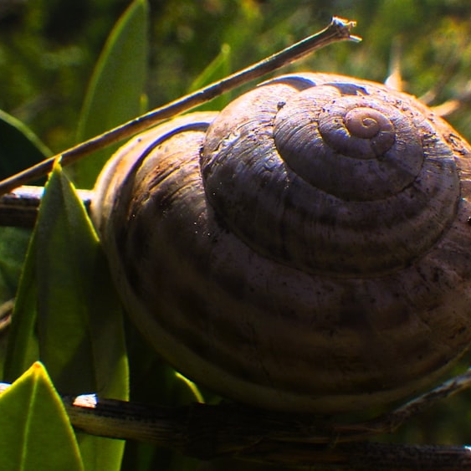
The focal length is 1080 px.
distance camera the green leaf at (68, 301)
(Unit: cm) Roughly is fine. It's about 5 cm away.
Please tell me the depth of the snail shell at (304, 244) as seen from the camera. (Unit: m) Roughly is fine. Its depth is about 0.05 m.
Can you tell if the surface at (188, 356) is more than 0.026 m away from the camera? yes
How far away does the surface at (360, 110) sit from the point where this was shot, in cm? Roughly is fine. 5 cm or so.
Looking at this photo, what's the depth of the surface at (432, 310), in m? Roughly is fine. Depth: 0.05 m.
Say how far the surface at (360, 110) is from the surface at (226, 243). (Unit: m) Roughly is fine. Roughly 0.01 m in a straight line.
